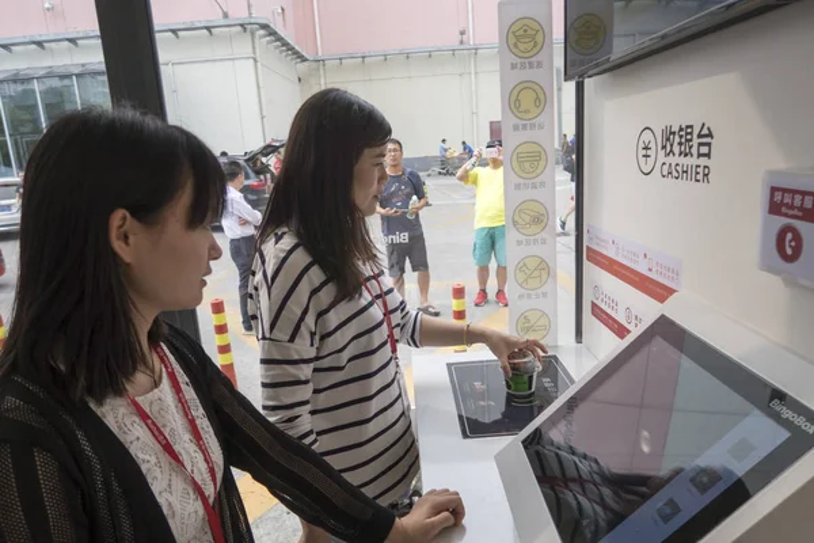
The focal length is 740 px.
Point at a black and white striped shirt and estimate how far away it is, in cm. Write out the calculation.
Location: (335, 368)
Opposite edges: (273, 235), (395, 498)
Span in the image = √((395 − 273)² + (498 − 235)²) = 290 px
Physical span ≈ 64.2 cm
Depth = focal length × physical span ÷ span in the image = 740 × 64.2 ÷ 290 = 163.8 cm
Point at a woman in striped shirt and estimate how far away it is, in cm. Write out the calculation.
Location: (339, 304)
Opposite edges: (315, 97), (376, 500)
Span in the image = √((376 − 315)² + (500 − 97)²) = 408 px
Physical span ≈ 89.8 cm
Depth = focal length × physical span ÷ span in the image = 740 × 89.8 ÷ 408 = 162.9 cm
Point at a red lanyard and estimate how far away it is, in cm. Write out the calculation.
Location: (385, 315)
Opposite edges: (373, 273), (398, 359)
Span in the image = √((398 − 373)² + (359 − 273)²) = 90 px
Physical span ≈ 21.1 cm
Depth = focal length × physical span ÷ span in the image = 740 × 21.1 ÷ 90 = 173.5 cm
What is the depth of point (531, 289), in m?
2.361
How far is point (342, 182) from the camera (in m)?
1.628
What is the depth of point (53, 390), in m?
1.136
